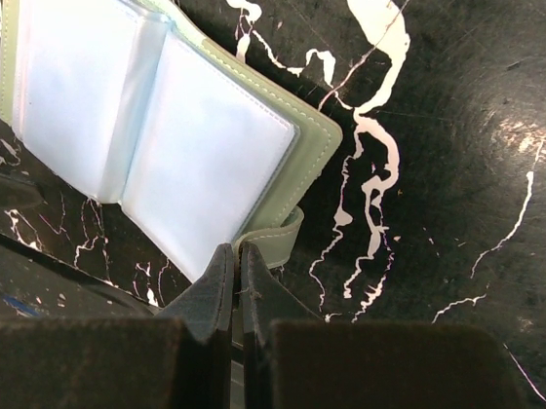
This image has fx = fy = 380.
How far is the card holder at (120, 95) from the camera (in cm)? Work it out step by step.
True size ≈ 15.7 cm
Opposite edges: (3, 9), (298, 228)
Size in pixels = √((298 − 3)² + (228 − 9)²) = 367 px
Distance from the camera = focal length × true size / size in pixels = 380 × 15.7 / 367 = 16.3 cm
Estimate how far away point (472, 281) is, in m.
0.141
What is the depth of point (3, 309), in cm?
34.0
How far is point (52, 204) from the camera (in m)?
0.234
